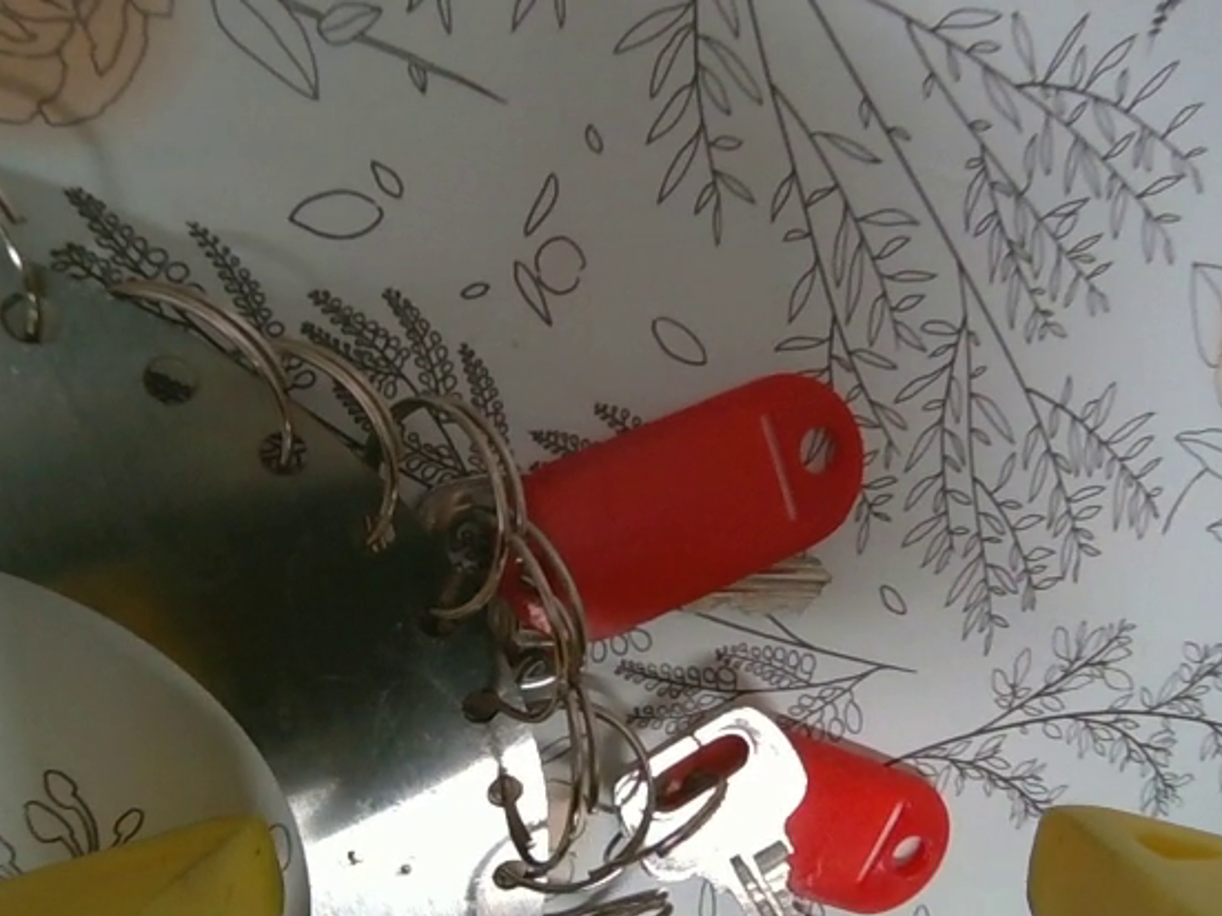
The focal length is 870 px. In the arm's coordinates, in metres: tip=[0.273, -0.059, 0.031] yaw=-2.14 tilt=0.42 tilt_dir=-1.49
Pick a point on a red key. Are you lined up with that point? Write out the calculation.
Red key: at (677, 509)
Going straight down, the gripper lands at: (605, 776)
Error right in the picture: about 0.008 m
Error up in the picture: about 0.035 m
Picture right, in the arm's axes = (cos(yaw), sin(yaw)) = (cos(-2.14), sin(-2.14)) = (-0.539, -0.842)
Picture up, in the arm's axes = (-sin(yaw), cos(yaw)) = (0.842, -0.539)
Move = error right * picture right + error up * picture up = 0.008 * (-0.539, -0.842) + 0.035 * (0.842, -0.539) = (0.025, -0.026) m
Goal = tip + move = (0.273, -0.059) + (0.025, -0.026) = (0.298, -0.085) m
Distance to move = sqrt(0.025^2 + (-0.026)^2) = 0.036 m
Lined up (within 0.02 m)? 0.036 >= 0.02, so no
